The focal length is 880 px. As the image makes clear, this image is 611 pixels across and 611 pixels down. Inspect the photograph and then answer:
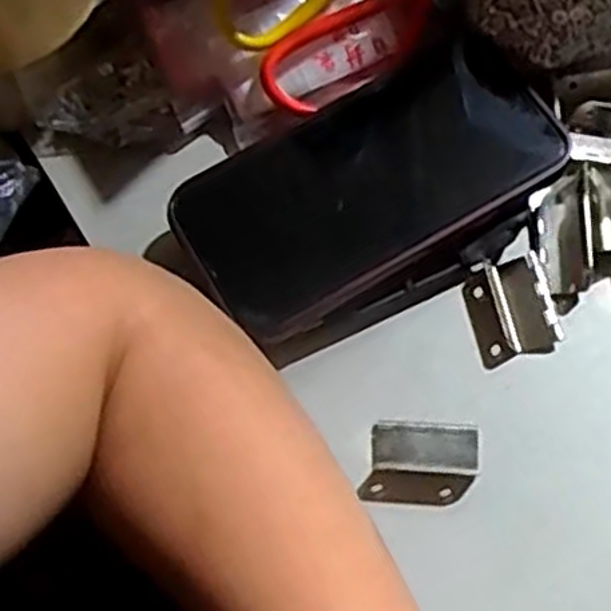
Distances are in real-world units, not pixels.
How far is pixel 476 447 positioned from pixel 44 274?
0.567ft

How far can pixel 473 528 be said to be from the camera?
0.339 metres

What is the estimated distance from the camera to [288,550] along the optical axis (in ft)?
0.902

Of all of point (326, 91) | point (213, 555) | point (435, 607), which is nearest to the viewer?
point (213, 555)

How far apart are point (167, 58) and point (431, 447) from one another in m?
0.208

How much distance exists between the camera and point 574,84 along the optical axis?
0.399 m

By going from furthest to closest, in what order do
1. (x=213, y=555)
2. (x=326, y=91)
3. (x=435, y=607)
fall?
(x=326, y=91), (x=435, y=607), (x=213, y=555)

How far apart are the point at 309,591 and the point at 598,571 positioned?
12.4 cm

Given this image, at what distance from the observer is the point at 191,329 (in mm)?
301

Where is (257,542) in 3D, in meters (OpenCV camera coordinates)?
(-0.014, 0.073, 0.277)

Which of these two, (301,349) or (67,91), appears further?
(67,91)

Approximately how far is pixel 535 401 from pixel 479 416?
0.024m

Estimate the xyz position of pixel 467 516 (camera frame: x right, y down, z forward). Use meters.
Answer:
(0.063, 0.081, 0.341)

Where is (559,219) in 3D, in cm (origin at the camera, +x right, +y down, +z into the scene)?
(11.1, -3.7, 37.9)

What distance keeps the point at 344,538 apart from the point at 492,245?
0.151m

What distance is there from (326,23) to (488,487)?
0.210 meters

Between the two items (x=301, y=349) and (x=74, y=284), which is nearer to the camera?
(x=74, y=284)

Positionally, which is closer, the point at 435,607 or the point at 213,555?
the point at 213,555

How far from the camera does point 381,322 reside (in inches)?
14.66

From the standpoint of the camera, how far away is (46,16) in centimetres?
35.4

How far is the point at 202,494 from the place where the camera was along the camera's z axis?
0.927ft

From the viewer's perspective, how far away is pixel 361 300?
35.8cm

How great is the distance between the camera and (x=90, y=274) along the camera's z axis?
0.303 metres
